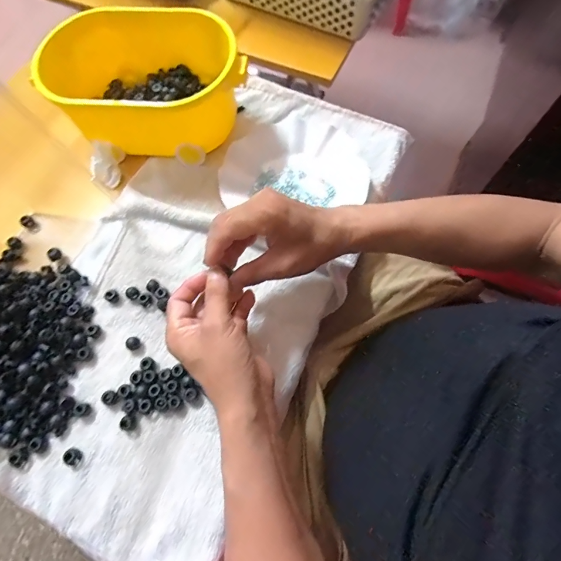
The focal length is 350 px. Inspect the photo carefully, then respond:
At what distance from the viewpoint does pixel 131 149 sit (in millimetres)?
456

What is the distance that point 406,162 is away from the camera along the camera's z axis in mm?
2029

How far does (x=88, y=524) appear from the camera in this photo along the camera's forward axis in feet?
1.044

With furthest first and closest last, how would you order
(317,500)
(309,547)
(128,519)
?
(317,500), (128,519), (309,547)

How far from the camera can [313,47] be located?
59.5 centimetres

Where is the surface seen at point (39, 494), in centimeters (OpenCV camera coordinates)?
(-23.3, 20.7, 33.0)

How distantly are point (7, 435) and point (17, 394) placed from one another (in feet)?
0.128

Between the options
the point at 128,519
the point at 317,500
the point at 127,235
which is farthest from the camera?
the point at 127,235

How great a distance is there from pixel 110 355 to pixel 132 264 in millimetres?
110

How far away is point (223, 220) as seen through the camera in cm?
30.1

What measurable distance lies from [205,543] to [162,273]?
11.07 inches

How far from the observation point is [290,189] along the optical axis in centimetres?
45.3

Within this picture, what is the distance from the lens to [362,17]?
538 mm

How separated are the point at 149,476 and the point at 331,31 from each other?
67.6cm

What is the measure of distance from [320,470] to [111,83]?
1.925 feet

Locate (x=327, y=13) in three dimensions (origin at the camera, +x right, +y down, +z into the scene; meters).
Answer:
(0.073, -0.417, 0.550)

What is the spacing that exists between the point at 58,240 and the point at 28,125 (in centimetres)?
14.4

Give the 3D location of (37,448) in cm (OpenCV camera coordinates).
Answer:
(-24.2, 16.8, 34.1)

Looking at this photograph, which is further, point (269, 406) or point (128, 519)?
point (128, 519)

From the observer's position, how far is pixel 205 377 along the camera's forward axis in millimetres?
279

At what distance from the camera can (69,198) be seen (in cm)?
46.2

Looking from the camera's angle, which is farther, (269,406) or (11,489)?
(11,489)

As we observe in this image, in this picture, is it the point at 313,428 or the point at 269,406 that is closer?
the point at 269,406
